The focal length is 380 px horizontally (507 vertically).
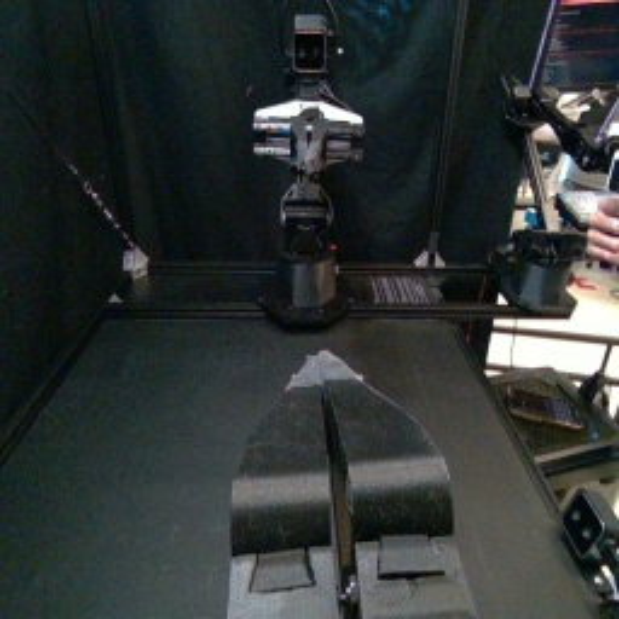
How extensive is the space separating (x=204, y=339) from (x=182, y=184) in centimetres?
34.6

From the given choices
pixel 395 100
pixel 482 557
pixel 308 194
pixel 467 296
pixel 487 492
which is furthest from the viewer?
pixel 467 296

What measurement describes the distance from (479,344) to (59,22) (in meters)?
1.10

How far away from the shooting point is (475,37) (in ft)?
2.74

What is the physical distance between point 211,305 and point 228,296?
0.06 meters

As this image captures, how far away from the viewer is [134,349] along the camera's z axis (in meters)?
0.72

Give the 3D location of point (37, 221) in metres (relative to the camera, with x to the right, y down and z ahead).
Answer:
(-0.449, -0.115, 0.619)

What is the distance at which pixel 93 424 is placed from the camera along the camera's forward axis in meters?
0.58

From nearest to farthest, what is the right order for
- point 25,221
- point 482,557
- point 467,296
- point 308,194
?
point 482,557 < point 25,221 < point 308,194 < point 467,296

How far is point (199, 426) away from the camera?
0.58 metres

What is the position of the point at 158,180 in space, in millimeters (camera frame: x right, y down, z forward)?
(-371, -247, 926)

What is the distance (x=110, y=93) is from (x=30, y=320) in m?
0.43

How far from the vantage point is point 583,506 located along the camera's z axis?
1.454 ft

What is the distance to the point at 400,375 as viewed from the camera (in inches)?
27.06

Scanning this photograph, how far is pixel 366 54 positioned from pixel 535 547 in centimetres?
77.0

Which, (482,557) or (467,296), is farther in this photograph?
(467,296)

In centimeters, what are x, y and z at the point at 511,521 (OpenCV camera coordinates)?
(25.8, 19.8, 47.9)

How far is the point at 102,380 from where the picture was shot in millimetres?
654

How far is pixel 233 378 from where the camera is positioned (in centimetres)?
66.9

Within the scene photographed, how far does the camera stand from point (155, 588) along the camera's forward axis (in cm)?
40.8

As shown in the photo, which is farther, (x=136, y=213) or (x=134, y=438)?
(x=136, y=213)

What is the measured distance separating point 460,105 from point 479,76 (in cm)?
6.0

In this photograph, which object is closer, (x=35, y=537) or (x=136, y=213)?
(x=35, y=537)
